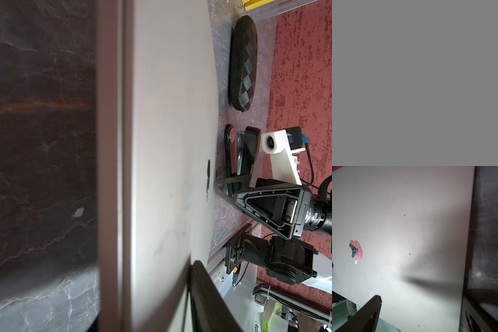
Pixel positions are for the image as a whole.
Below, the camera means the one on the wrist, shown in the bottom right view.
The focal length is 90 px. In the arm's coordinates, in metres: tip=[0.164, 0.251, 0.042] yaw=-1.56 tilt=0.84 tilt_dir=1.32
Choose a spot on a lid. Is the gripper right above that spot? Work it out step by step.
Lid: pixel (395, 230)
Going straight down, the gripper lands at: (428, 293)
Gap right in the image: about -0.034 m
Gap up in the image: about 0.063 m
Image right, in the arm's axes = (cos(yaw), sin(yaw)) = (cos(-1.56), sin(-1.56)) = (0.011, -1.000)
Image up, in the arm's axes = (-sin(yaw), cos(yaw)) = (1.000, 0.011)
Move = gap right * image right + gap up * image up = -0.034 * (0.011, -1.000) + 0.063 * (1.000, 0.011) = (0.063, 0.035) m
Target = tip + move = (0.164, 0.251) + (0.063, 0.035) = (0.227, 0.286) m
Length of the move = sqrt(0.063^2 + 0.035^2) = 0.072 m
Lined up (within 0.02 m)? 0.072 >= 0.02, so no
